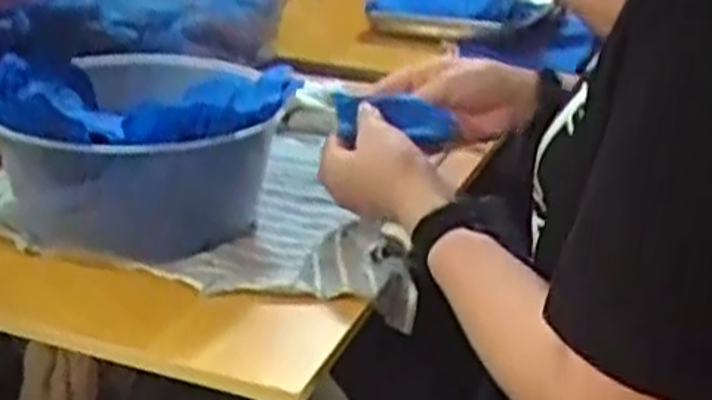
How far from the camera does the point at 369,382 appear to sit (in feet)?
2.33

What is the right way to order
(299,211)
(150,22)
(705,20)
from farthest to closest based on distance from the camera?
(150,22)
(299,211)
(705,20)

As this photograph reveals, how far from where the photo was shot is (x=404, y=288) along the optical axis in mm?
719

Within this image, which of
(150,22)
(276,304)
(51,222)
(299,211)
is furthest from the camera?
(150,22)

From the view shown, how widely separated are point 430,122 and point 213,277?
0.757ft

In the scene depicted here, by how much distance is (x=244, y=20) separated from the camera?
4.119ft

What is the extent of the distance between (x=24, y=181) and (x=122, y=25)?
1.078ft

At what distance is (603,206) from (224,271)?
27.0cm

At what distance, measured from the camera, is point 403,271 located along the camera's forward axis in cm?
72.0

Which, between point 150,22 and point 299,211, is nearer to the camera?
point 299,211

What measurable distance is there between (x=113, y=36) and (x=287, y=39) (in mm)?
727

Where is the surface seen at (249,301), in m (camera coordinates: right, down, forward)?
(-0.074, 0.070, 0.683)

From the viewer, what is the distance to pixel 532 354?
55.5 centimetres

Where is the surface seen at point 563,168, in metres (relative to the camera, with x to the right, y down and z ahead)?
(0.136, -0.021, 0.643)

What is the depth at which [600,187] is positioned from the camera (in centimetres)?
64.4

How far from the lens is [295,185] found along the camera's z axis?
854mm

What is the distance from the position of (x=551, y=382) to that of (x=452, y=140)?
33.1 cm

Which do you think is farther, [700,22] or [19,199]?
[19,199]

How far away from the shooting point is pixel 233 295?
0.69 m

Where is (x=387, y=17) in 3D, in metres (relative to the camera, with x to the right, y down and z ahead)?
(0.047, -0.278, 1.492)

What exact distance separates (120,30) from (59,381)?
37.0 cm

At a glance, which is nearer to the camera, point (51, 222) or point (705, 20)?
point (705, 20)

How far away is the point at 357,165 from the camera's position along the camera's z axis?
72.3cm
